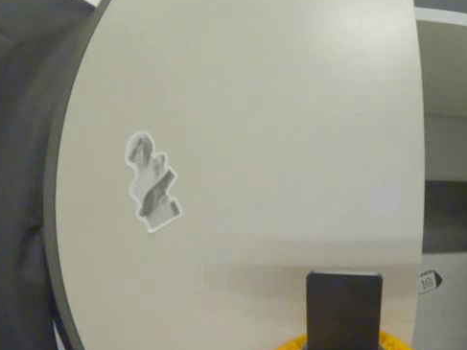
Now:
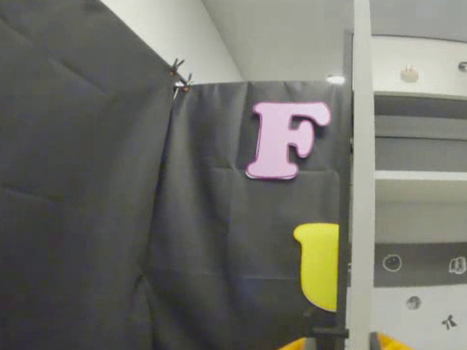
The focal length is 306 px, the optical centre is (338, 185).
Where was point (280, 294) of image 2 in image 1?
hidden
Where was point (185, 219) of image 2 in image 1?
hidden
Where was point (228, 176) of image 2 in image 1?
hidden
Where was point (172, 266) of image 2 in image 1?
hidden
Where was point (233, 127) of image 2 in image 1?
hidden
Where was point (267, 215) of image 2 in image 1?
hidden
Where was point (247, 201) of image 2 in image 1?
hidden
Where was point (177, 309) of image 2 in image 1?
hidden
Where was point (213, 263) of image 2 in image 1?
hidden
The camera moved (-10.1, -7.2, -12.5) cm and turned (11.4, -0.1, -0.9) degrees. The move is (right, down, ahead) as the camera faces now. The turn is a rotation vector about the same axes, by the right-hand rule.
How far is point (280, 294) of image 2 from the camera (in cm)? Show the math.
Match in image 1: hidden, so can't triangulate
Depth by eye: about 71.8 cm
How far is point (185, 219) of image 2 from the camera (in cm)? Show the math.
Match in image 1: hidden, so can't triangulate
Depth by eye: about 77.4 cm
